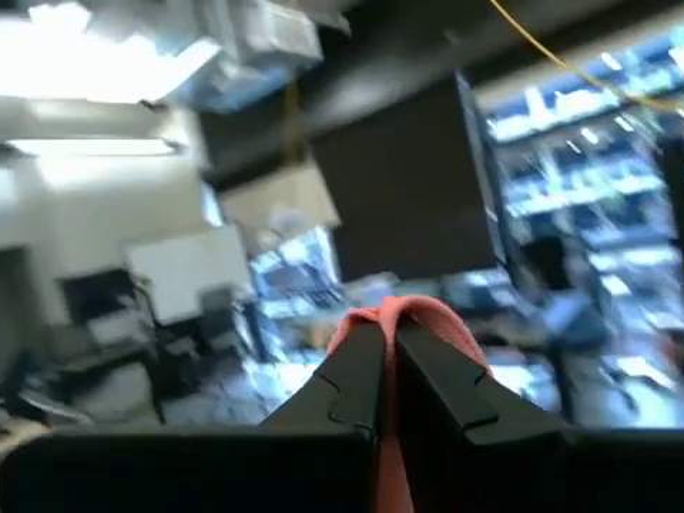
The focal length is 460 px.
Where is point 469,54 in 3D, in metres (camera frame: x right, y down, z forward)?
(0.813, -1.285, 2.945)

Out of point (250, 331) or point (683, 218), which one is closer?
point (683, 218)

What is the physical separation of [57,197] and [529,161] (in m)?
3.519

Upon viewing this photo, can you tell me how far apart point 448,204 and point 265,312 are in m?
1.859

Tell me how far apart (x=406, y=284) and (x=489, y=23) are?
5.992ft

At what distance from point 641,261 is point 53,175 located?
13.872ft

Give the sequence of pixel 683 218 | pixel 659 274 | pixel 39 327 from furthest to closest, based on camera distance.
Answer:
pixel 39 327 > pixel 659 274 > pixel 683 218

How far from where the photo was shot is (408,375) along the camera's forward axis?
3.28 inches

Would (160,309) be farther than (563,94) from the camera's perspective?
Yes

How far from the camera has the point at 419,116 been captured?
3.242 m

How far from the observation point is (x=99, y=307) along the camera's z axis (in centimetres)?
360.5

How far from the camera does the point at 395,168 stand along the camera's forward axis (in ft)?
11.190

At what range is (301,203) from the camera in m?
3.807

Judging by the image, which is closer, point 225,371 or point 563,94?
point 563,94

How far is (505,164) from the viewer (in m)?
3.102

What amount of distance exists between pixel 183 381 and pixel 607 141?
140.10 inches

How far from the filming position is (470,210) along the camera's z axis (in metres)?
3.226

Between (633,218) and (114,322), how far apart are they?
3.761 m

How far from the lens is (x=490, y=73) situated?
2938mm

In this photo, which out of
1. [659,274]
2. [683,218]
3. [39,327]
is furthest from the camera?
[39,327]

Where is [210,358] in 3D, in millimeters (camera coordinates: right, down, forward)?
(-1138, 881, 3968)

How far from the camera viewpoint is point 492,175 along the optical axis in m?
3.151

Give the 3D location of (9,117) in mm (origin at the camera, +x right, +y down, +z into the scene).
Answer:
(-2471, -1032, 3402)
